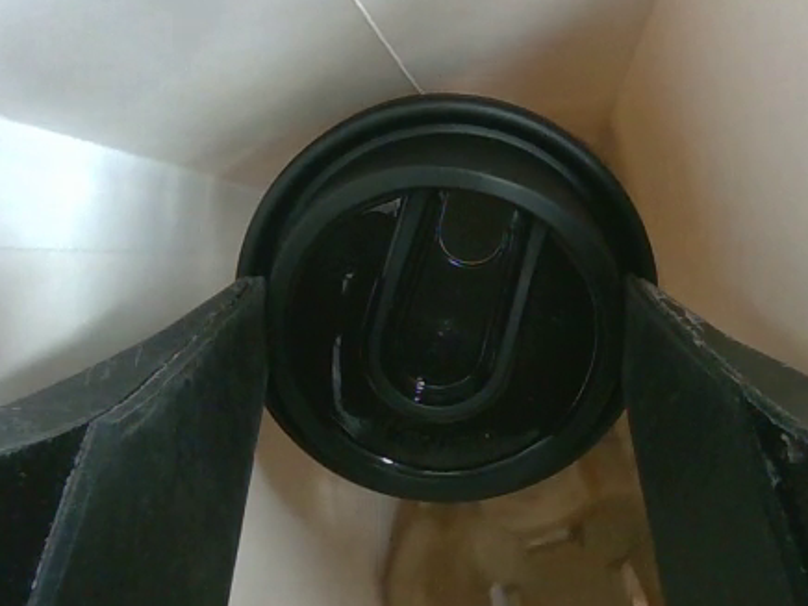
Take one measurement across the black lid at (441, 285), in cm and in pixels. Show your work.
Real size ≈ 8.6 cm
Endpoints: (389, 493), (489, 100)
Size in pixels = √((489 − 389)² + (493 − 100)²) = 406 px
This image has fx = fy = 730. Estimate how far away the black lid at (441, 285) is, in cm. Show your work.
Depth = focal length × real size / size in pixels = 730 × 8.6 / 406 = 15.5 cm
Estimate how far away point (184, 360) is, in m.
0.100
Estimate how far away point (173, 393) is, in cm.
9.3
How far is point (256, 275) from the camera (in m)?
0.151
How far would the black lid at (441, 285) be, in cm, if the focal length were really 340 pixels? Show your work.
Depth = focal length × real size / size in pixels = 340 × 8.6 / 406 = 7.2 cm
